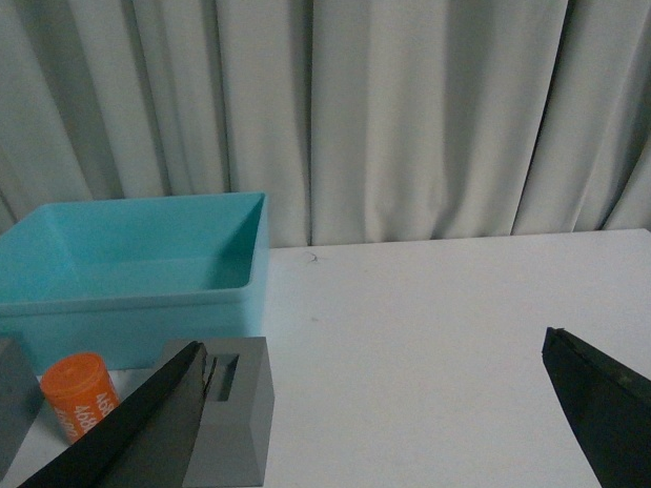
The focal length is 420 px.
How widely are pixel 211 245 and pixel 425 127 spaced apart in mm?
350

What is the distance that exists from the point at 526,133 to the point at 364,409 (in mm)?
432

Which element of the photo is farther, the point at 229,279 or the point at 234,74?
the point at 229,279

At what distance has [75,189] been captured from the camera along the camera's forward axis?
589 millimetres

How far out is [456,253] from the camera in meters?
0.632

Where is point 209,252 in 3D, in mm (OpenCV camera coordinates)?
(-175, 14, 632)

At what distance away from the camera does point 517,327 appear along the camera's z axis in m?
0.491

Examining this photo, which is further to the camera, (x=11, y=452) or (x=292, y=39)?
(x=292, y=39)

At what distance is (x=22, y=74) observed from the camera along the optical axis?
50.2 centimetres

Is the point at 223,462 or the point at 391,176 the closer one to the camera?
the point at 223,462

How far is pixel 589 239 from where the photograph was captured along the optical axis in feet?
2.165

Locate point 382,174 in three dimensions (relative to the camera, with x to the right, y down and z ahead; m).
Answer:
(0.082, -0.101, 0.608)

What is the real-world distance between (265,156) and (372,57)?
0.186 m

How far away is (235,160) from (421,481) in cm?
43.3

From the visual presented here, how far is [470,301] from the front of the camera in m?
0.535

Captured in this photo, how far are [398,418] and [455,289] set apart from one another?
0.224m

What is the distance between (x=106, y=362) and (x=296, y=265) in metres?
0.276

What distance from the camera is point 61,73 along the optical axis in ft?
1.706

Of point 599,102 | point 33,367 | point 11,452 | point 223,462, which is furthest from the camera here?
point 599,102

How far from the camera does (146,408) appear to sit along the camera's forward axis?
2.94 inches

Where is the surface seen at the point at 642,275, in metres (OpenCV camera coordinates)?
(0.439, 0.043, 0.576)

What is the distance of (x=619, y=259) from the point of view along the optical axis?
61.0 cm

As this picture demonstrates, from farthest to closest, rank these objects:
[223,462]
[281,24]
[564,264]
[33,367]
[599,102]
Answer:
[564,264] → [599,102] → [281,24] → [33,367] → [223,462]
